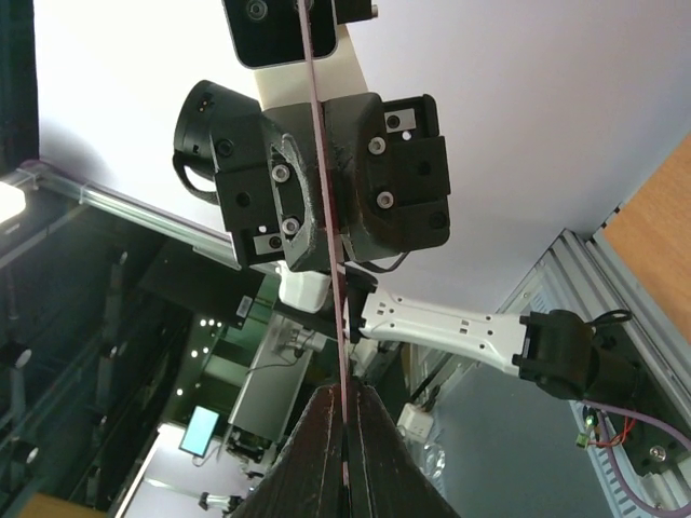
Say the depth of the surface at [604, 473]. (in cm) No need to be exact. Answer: around 48 centimeters
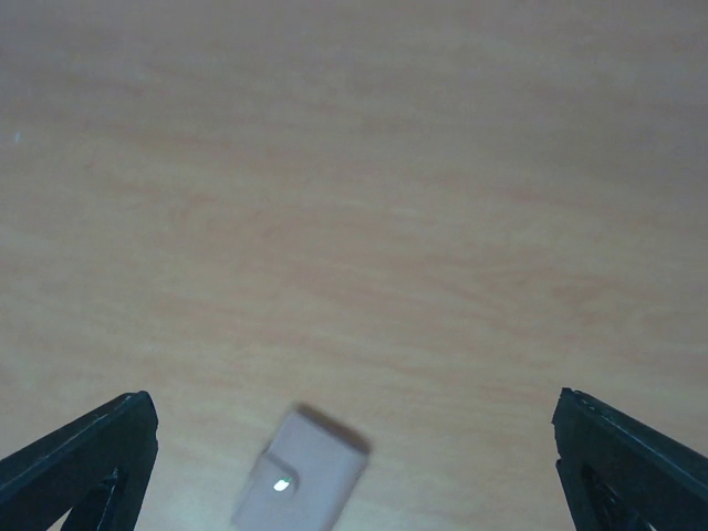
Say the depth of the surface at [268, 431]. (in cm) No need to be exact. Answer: around 39 centimeters
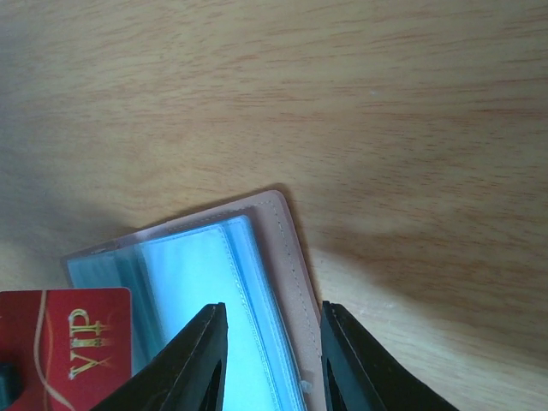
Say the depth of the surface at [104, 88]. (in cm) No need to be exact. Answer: around 16 centimeters
